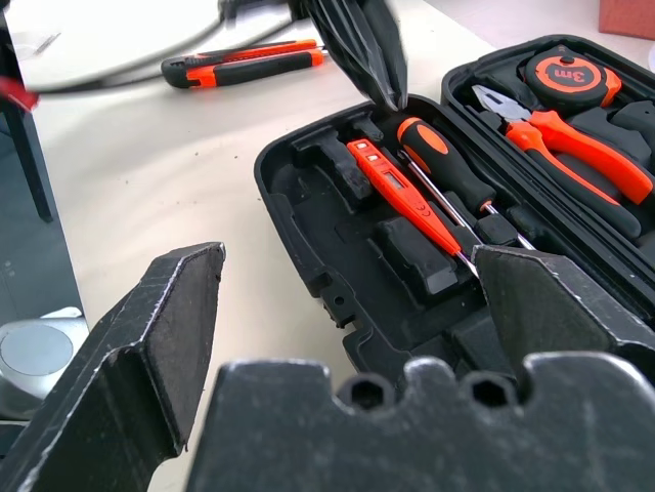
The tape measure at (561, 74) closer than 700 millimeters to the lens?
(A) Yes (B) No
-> A
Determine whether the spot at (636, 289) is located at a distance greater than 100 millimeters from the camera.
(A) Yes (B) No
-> A
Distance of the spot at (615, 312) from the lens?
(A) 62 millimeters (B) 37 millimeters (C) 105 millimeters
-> A
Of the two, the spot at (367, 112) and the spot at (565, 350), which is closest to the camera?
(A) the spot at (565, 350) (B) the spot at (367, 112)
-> A
